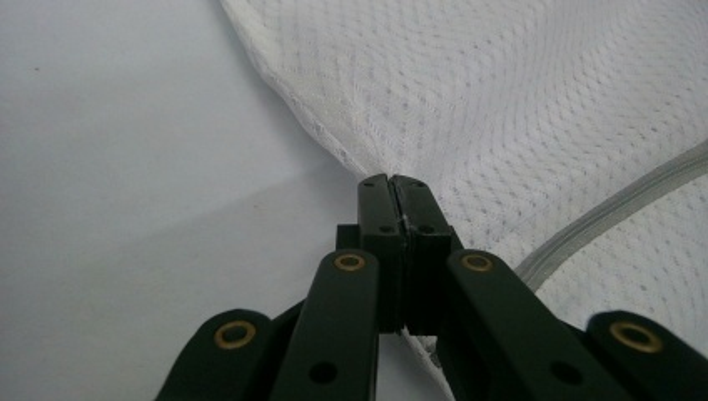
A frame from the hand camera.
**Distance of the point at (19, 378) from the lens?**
About 9.7 centimetres.

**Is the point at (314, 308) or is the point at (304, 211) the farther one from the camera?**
That's the point at (304, 211).

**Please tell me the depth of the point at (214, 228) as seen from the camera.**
Maybe 11.8 centimetres.

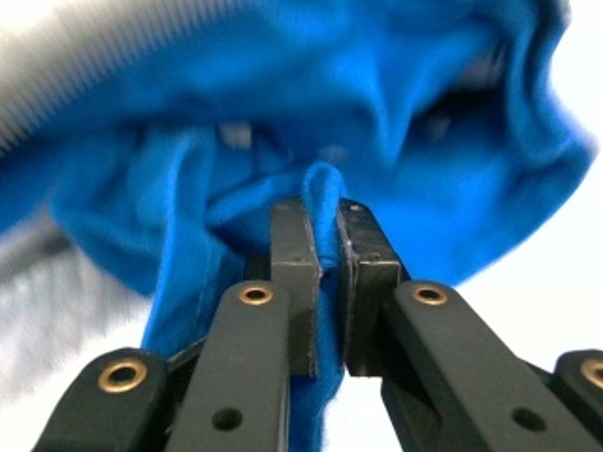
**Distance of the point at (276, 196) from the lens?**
About 10.7 centimetres.

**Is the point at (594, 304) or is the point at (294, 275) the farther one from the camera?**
That's the point at (594, 304).

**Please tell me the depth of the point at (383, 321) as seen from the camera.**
Maybe 7.8 centimetres.

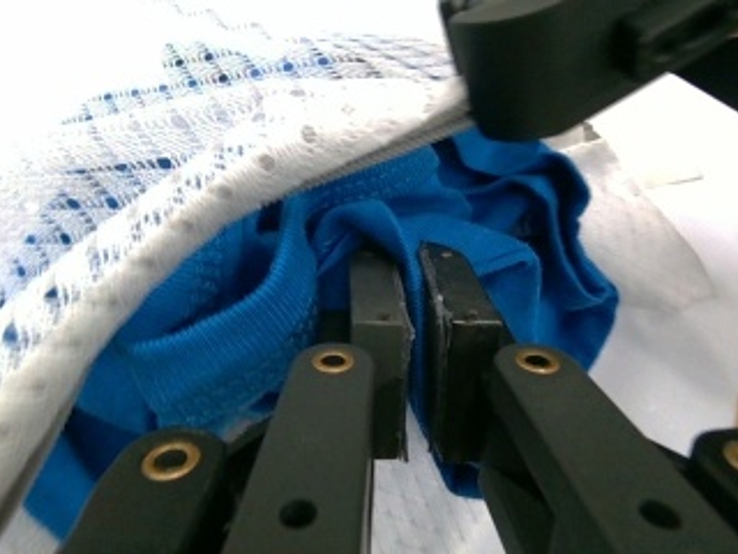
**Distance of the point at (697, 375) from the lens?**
About 20.0 centimetres.

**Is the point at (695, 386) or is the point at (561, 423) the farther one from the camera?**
That's the point at (695, 386).

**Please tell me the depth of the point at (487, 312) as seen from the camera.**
Maybe 8.1 centimetres.

